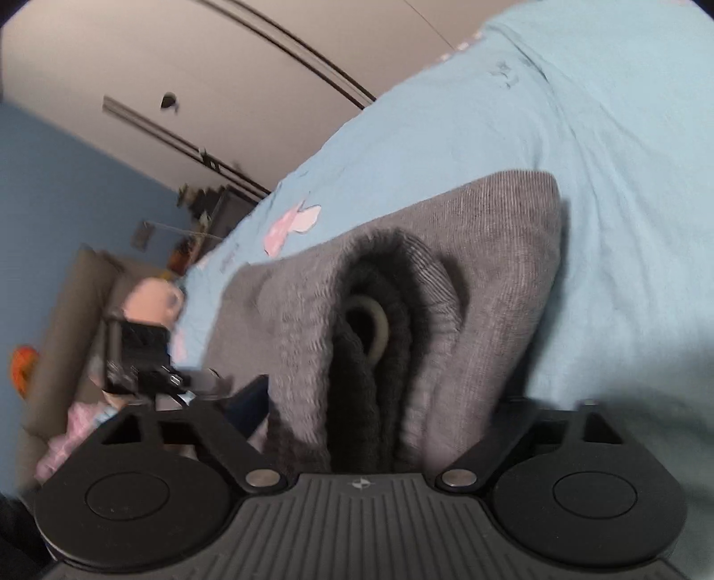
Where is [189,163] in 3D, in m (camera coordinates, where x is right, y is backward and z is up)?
(-1.019, -1.660, 0.855)

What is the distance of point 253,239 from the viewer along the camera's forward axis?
0.597 meters

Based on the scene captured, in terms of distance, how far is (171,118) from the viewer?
4.429 ft

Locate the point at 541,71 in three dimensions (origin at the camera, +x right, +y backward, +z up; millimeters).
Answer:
(158, -203, 206)

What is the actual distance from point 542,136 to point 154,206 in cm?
227.5

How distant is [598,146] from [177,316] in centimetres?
113.8

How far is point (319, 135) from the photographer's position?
142.2 cm

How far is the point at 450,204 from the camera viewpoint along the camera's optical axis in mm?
148

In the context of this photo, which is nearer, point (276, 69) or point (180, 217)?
point (276, 69)

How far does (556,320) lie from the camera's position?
12.5cm

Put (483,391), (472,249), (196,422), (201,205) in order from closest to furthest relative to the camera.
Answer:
(196,422)
(483,391)
(472,249)
(201,205)

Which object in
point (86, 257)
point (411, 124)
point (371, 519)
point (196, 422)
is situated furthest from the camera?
point (86, 257)

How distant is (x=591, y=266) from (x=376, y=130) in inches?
14.05

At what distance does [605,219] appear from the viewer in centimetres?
11.9

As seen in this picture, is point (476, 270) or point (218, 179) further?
point (218, 179)

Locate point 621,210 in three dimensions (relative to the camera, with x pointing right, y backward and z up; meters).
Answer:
(0.119, -0.113, 0.044)

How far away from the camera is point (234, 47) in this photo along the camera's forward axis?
0.984 meters

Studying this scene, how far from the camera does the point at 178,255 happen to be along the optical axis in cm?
167.6

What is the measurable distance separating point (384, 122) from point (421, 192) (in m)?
0.202

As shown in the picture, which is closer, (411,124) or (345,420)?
(345,420)

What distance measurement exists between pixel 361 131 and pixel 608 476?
48.7 centimetres

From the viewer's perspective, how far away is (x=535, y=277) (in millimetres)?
113

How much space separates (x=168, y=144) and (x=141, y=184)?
0.442m
